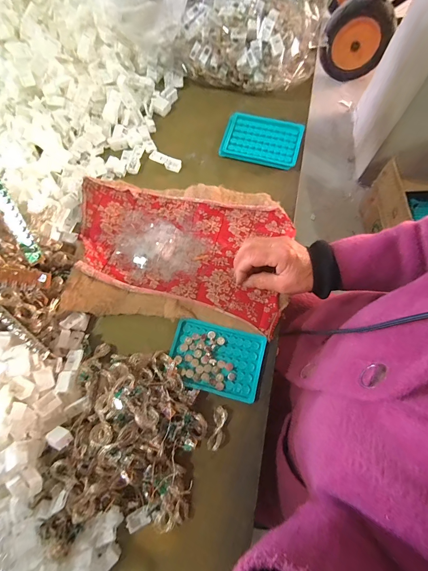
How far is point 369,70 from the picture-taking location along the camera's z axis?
1.44 meters

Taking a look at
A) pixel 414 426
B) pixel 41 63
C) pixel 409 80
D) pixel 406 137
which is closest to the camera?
pixel 414 426

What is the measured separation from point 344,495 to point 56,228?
502 millimetres

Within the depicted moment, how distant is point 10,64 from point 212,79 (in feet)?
1.11

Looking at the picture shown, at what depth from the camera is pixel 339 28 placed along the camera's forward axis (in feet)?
4.43

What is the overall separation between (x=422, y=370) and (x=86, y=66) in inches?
25.90

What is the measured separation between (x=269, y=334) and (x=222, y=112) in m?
0.45

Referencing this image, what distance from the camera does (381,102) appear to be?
1078 mm

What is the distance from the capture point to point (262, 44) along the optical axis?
1.641 feet

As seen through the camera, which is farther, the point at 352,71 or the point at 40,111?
the point at 352,71

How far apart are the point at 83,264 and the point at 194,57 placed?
430 millimetres

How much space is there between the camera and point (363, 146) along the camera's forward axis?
122.8 centimetres

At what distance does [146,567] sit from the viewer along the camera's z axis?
312 millimetres

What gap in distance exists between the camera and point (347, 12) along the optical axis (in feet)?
4.28

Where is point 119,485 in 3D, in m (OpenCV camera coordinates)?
(-0.111, 0.236, 0.317)

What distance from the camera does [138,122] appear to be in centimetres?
53.8

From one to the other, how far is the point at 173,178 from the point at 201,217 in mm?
102

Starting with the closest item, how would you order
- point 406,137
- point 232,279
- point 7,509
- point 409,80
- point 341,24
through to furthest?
point 7,509, point 232,279, point 409,80, point 406,137, point 341,24

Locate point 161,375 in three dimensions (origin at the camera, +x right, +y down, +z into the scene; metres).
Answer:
(-0.071, 0.124, 0.373)

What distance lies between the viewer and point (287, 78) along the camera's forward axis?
1.692ft

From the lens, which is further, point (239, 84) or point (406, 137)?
point (406, 137)

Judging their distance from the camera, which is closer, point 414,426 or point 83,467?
point 414,426

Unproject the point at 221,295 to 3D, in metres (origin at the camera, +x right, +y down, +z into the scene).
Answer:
(0.013, 0.017, 0.421)
